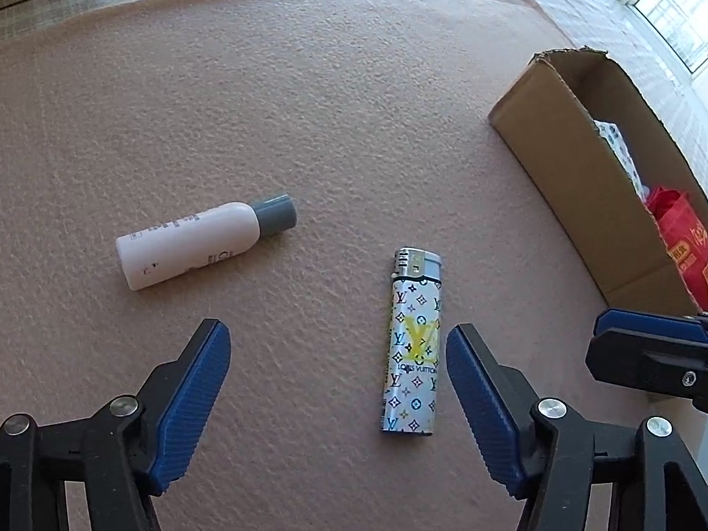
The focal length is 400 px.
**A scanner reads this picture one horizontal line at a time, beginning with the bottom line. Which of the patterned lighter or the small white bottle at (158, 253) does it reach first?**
The patterned lighter.

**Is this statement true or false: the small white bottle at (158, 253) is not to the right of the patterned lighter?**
True.

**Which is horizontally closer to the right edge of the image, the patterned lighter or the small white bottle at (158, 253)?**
The patterned lighter.

